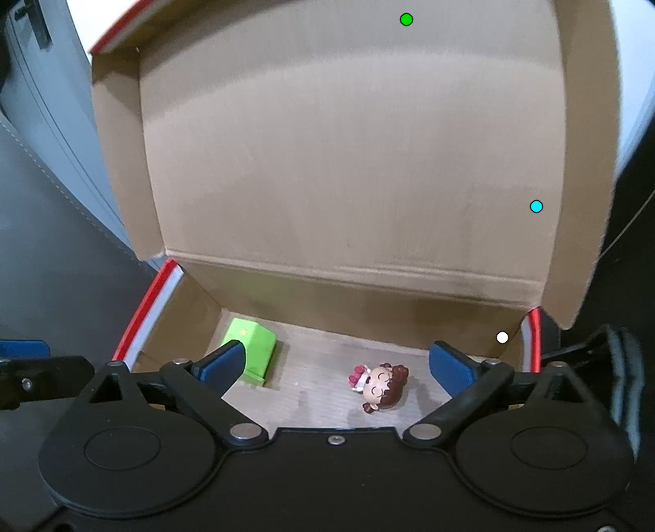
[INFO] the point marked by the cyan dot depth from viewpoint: 5.1in.
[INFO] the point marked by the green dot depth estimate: 4.4in.
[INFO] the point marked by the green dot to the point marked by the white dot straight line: 8.2in.
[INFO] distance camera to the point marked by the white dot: 7.7in.
